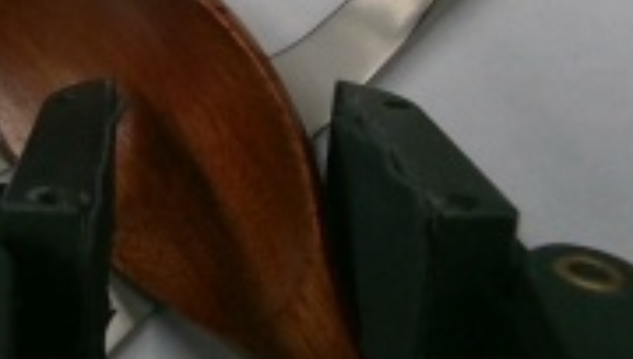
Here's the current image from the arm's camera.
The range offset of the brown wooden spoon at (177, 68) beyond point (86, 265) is 2.3 cm.
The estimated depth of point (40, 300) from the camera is 6.5 cm.
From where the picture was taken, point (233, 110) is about 8.7 cm away.
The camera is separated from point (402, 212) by 7.4 cm.
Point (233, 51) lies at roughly 8.6 cm from the camera.
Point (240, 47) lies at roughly 8.6 cm from the camera.
